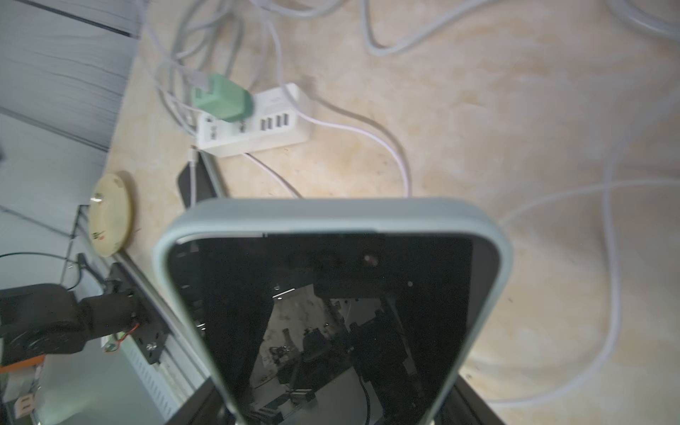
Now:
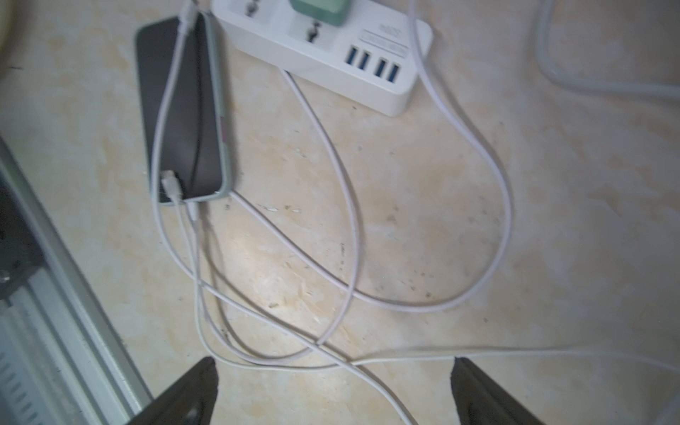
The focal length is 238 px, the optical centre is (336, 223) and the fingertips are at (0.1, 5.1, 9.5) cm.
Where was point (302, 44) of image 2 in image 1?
[240, 136]
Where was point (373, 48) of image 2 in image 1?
[271, 114]
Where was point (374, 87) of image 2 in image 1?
[280, 133]
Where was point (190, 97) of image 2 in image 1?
[206, 196]
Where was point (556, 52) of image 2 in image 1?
[384, 37]
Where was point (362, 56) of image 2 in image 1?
[268, 121]
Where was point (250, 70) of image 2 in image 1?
[230, 164]
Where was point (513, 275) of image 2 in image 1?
[425, 193]
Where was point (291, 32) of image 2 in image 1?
[233, 133]
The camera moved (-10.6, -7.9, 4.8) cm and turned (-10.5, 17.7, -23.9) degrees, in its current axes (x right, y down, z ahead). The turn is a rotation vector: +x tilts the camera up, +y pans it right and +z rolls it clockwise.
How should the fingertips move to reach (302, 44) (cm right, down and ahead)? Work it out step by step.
In image 1: (240, 136)
Lens distortion: small
Corrected for the turn = (240, 136) rotated by (10.5, -17.7, 23.9) degrees = (195, 0)
Shift in x = 195 − 302 = -107 px
Pixels from centre = 195 − 336 = -141 px
Depth = (focal length × move right − pixels from centre × move ahead) ÷ shift = (238 × (-10.6) − (-141) × 4.8) ÷ (-107) = (-2522.8 − (-676.8)) ÷ (-107) = -1846 ÷ (-107) = 17.3 cm
Right of the camera ≈ -2.5 cm
Down from the camera ≈ -12.2 cm
From the fingertips = (right, down, depth) − fingertips = (-2.5, -12.2, 17.3) − (0.1, 5.1, 9.5) = (-2.6, -17.3, 7.8) cm
If I closed now, would that point be between the fingertips? no
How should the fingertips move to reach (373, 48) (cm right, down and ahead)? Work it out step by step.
In image 1: (271, 114)
Lens distortion: small
Corrected for the turn = (271, 114) rotated by (10.5, -17.7, 23.9) degrees = (246, -1)
Shift in x = 246 − 373 = -127 px
Pixels from centre = 246 − 336 = -90 px
Depth = (focal length × move right − pixels from centre × move ahead) ÷ shift = (238 × (-10.6) − (-90) × 4.8) ÷ (-127) = (-2522.8 − (-432)) ÷ (-127) = -2090.8 ÷ (-127) = 16.5 cm
Right of the camera ≈ 2.6 cm
Down from the camera ≈ -11.3 cm
From the fingertips = (right, down, depth) − fingertips = (2.6, -11.3, 16.5) − (0.1, 5.1, 9.5) = (2.5, -16.4, 7.0) cm
If I closed now, would that point be between the fingertips? no
